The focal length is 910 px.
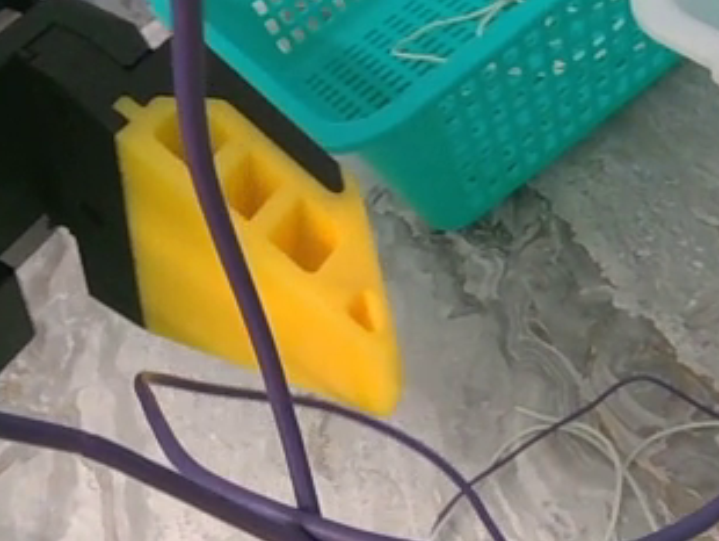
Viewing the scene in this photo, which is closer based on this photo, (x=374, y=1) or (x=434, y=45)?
(x=434, y=45)

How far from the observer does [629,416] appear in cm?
34.5

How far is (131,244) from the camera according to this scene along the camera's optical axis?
16.6 centimetres

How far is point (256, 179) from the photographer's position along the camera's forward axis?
15.5cm

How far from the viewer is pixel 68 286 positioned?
0.523 metres

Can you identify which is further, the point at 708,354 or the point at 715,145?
the point at 715,145

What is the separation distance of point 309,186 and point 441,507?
22.7 cm

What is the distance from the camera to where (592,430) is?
0.345 meters

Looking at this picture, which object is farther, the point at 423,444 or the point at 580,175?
the point at 580,175

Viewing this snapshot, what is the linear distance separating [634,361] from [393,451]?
103 mm

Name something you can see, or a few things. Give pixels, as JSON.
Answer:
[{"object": "purple cable", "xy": [195, 107]}]

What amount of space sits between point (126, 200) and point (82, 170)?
0.034 feet

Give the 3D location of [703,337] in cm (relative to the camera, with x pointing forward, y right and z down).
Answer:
(35.3, 13.3, 2.6)

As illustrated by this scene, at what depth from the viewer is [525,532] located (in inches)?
13.12

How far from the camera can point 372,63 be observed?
530 millimetres

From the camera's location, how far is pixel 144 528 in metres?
0.398

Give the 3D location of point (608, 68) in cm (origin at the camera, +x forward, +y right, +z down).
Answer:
(39.6, 10.7, -8.7)

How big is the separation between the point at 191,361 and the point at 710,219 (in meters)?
0.249
